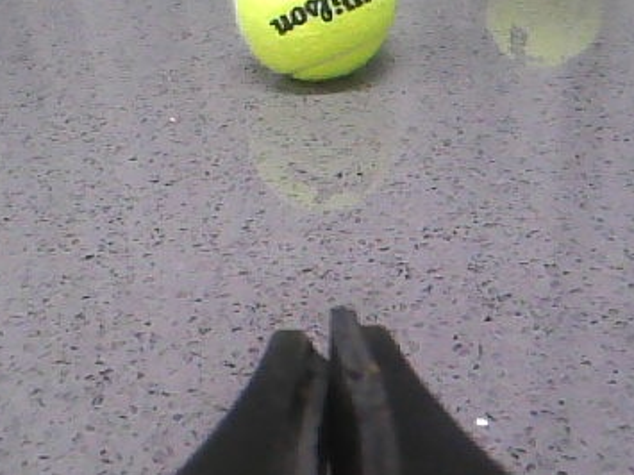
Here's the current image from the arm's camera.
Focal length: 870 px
- Let me know the depth of the spot at pixel <595, 474>. Use m.
- 0.184 m
- Identify the one closer to the camera: the spot at pixel <317, 179> or the spot at pixel <581, 368>.
- The spot at pixel <581, 368>
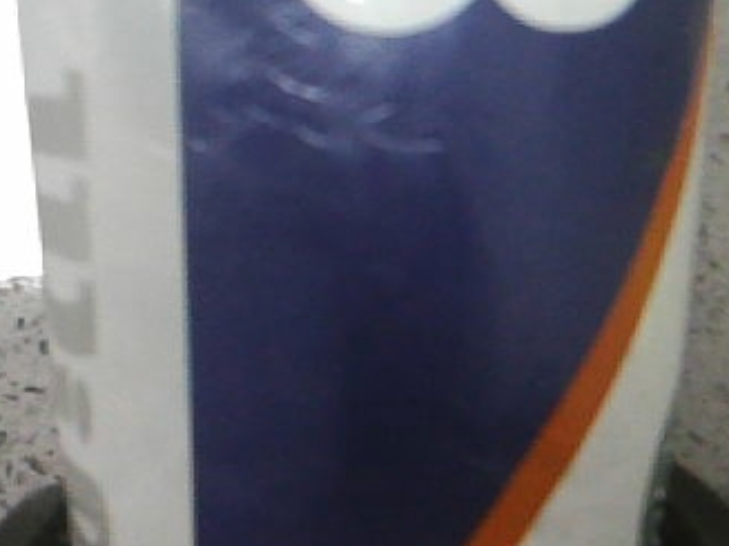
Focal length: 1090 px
- Let me know the depth of the spot at pixel <707, 139>. Use m.
- 0.175 m
- Identify the one closer to the camera: the spot at pixel <157, 342> or the spot at pixel <710, 174>.
- The spot at pixel <157, 342>
